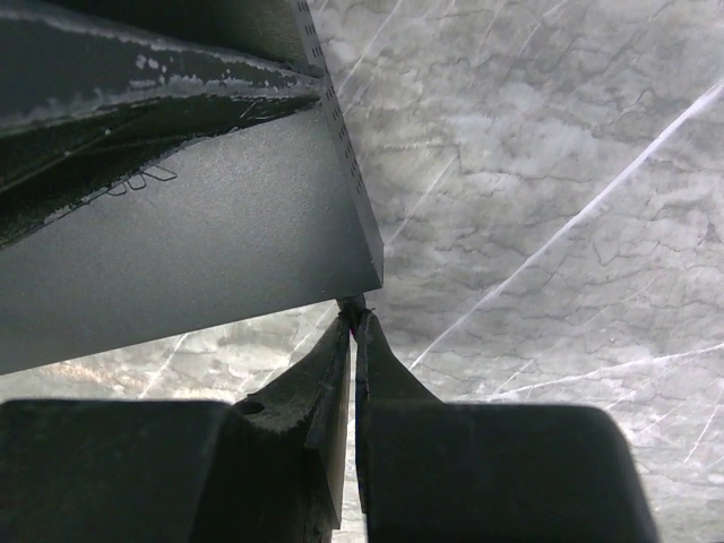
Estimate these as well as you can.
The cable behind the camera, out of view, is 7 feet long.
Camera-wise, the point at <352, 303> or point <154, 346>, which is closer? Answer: the point at <352, 303>
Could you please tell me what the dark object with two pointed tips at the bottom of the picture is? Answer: A gripper's jaws
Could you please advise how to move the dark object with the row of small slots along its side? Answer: Grip an edge firmly and move slowly
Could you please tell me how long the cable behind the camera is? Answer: The cable behind the camera is 7 feet long.
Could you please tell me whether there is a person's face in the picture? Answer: No, there isn't
